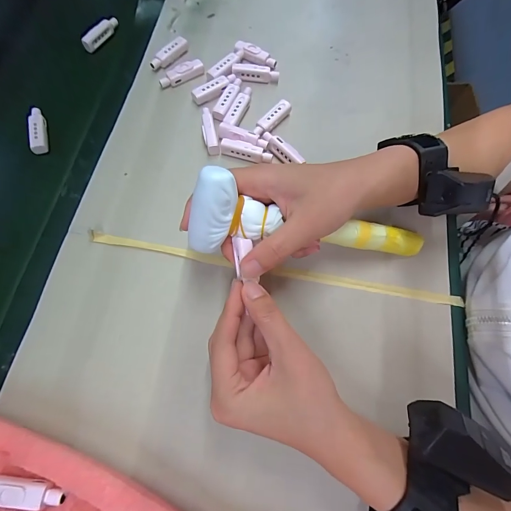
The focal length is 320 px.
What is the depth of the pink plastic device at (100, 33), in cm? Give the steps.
Edges: (84, 48), (116, 18)
Actual size ≈ 5.8 cm
Apparent size = √((116 - 84)² + (48 - 18)²) = 44 px
Distance = focal length · actual size / apparent size = 320 · 5.8 / 44 = 42.2 cm
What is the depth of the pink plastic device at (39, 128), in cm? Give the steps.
Edges: (34, 107), (39, 155)
Actual size ≈ 5.4 cm
Apparent size = √((39 - 34)² + (155 - 107)²) = 48 px
Distance = focal length · actual size / apparent size = 320 · 5.4 / 48 = 36.0 cm
